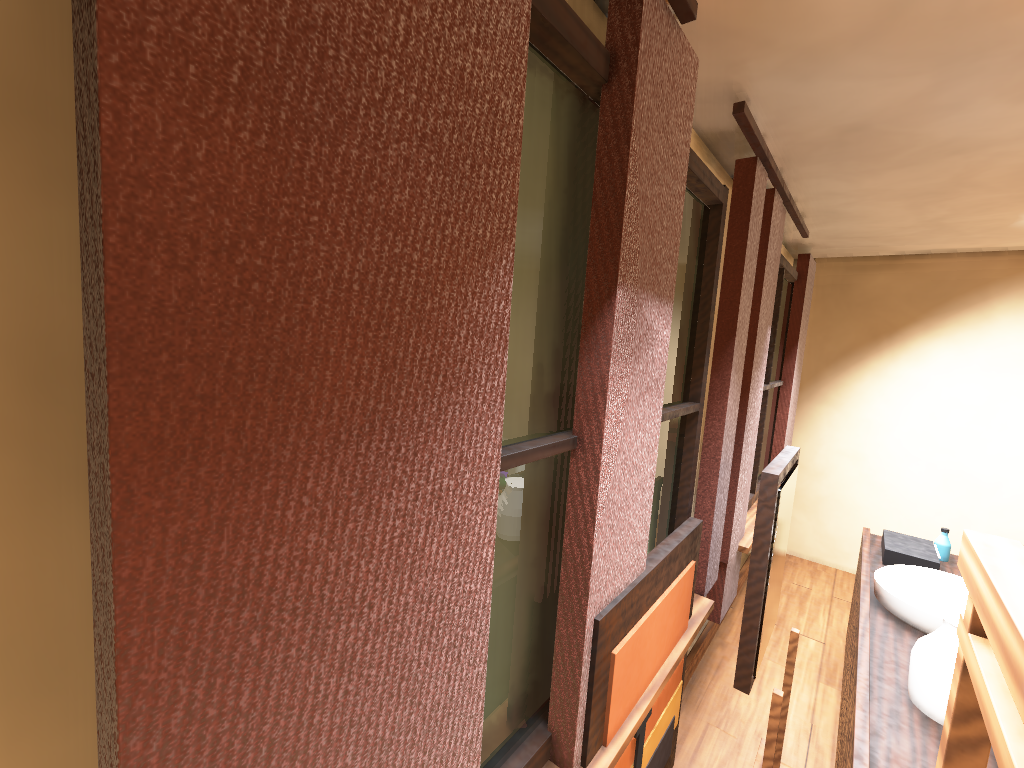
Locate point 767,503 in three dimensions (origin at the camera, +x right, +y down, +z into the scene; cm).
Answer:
(82.0, 38.3, 146.8)

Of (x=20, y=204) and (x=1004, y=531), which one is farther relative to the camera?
(x=1004, y=531)

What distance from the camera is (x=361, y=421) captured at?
20.52 inches

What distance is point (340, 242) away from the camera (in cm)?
47.5

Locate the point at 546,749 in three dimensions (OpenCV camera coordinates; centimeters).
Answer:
(8.5, 90.4, 113.1)

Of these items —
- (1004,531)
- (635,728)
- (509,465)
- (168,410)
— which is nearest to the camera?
(168,410)

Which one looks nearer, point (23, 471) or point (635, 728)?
point (23, 471)

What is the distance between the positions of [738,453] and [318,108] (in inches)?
90.61

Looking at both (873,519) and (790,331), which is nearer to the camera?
(790,331)

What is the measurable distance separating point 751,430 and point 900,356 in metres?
2.414

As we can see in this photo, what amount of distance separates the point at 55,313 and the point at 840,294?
4855 mm

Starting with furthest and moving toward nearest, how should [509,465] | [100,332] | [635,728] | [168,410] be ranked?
[635,728], [509,465], [168,410], [100,332]

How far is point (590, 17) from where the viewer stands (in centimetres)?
115.0

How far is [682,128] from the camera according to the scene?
3.817 feet

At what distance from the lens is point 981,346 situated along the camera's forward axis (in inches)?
135.42

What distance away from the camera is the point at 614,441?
1.070m

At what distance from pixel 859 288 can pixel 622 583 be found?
13.051 ft

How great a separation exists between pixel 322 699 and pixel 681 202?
128.4 cm

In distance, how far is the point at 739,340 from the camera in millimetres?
1901

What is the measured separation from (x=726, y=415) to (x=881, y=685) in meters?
1.019

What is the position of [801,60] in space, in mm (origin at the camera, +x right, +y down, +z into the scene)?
(842, -941, 1331)

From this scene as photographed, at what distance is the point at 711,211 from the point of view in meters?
1.765

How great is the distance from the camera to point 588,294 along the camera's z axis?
102.7 cm
